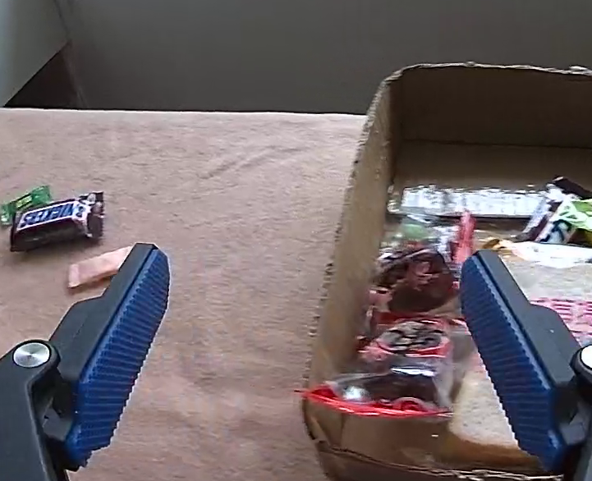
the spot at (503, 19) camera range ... 70.8 centimetres
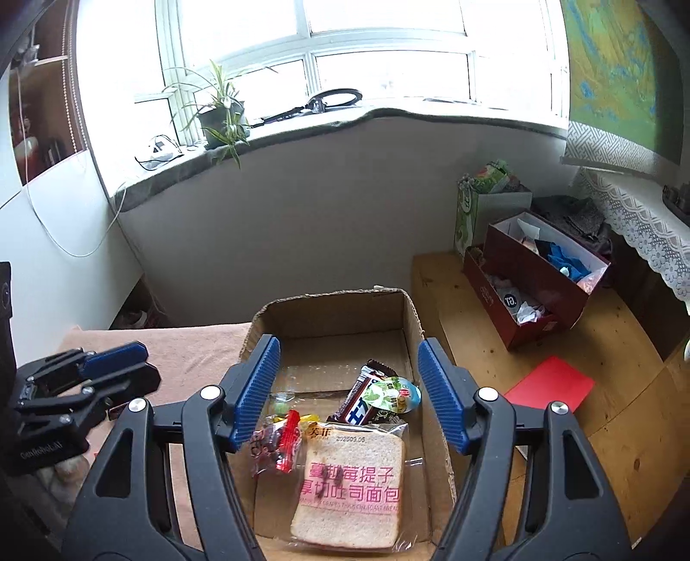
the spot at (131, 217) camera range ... 65.3 centimetres
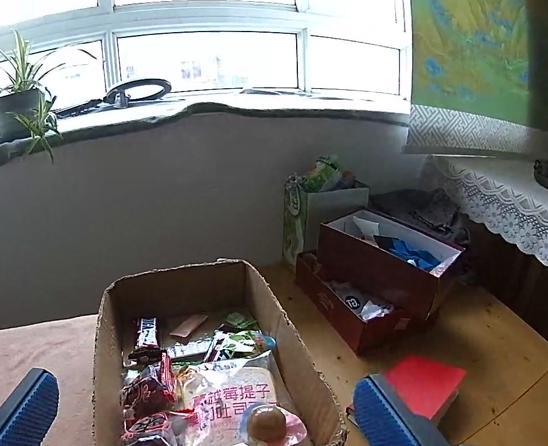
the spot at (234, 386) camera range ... 26.0 centimetres
